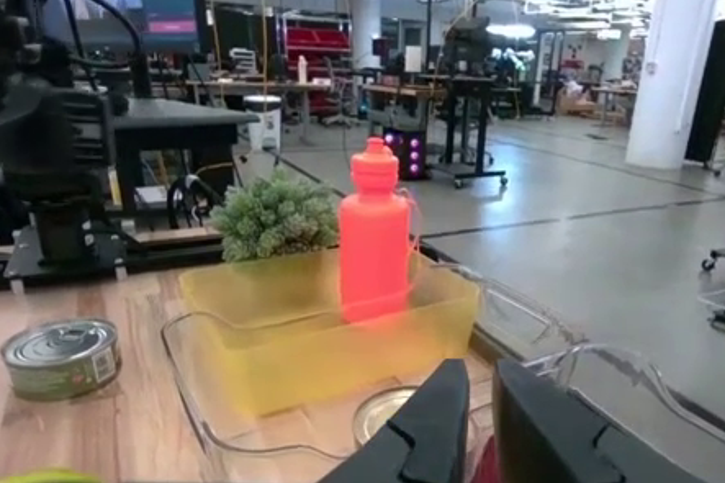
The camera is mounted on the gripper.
Tell me how long the green leafy plant at x=274, y=220 is, end to end. Roughly is fine. Tell me briefly.
About 5 in, I think.
What's the camera's distance to the can at x=63, y=354? Roughly is fine. Tell me briefly.
17 in from the camera.
Before I do anything, I need to know how wide the green leafy plant at x=274, y=220 is. Roughly is fine. Tell me briefly.
Looks like 3 in.
